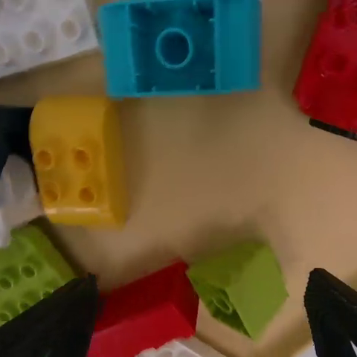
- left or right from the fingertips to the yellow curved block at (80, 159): left
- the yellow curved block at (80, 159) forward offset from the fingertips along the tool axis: 43 mm
